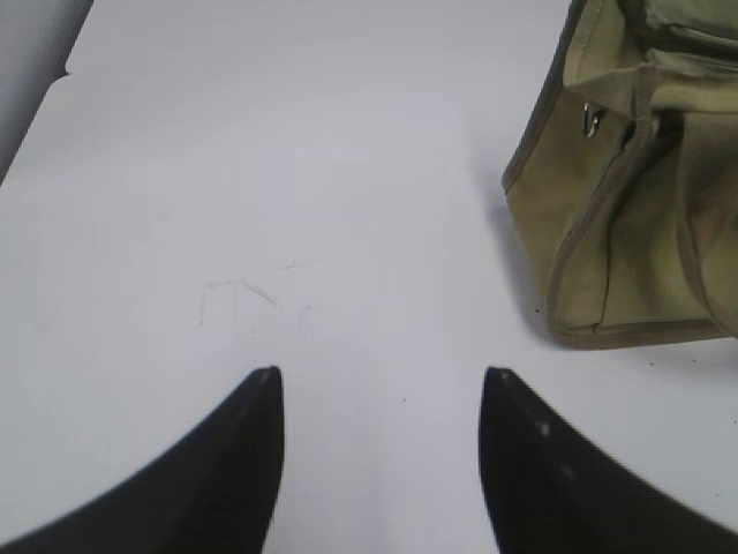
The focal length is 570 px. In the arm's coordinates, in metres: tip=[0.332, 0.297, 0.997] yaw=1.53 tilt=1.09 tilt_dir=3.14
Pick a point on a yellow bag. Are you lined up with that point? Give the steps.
Yellow bag: pixel (623, 230)
Going straight down, the gripper lands: below the image
Gap right in the image ~ 0.132 m
Gap up in the image ~ 0.171 m
Image right, in the arm's axes = (cos(yaw), sin(yaw)) = (cos(1.53), sin(1.53)) = (0.041, 0.999)
Image up, in the arm's axes = (-sin(yaw), cos(yaw)) = (-0.999, 0.041)
Move = gap right * image right + gap up * image up = 0.132 * (0.041, 0.999) + 0.171 * (-0.999, 0.041) = (-0.165, 0.139) m
Goal = tip + move = (0.332, 0.297) + (-0.165, 0.139) = (0.167, 0.436) m
Length of the move = sqrt((-0.165)**2 + 0.139**2) = 0.216 m
Lined up (within 0.02 m)? 0.216 >= 0.02, so no
